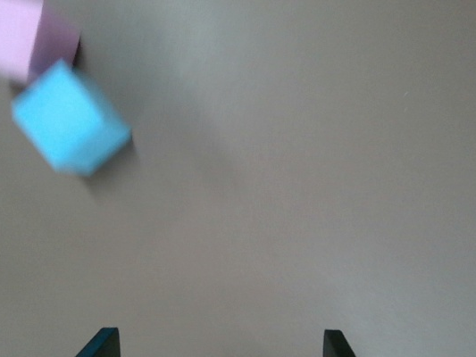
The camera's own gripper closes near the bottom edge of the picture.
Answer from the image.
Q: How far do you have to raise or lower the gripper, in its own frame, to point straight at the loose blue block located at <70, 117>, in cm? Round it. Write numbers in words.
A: up thirteen centimetres
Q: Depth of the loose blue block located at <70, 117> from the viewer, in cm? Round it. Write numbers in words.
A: twenty-nine centimetres
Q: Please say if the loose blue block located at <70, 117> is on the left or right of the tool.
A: left
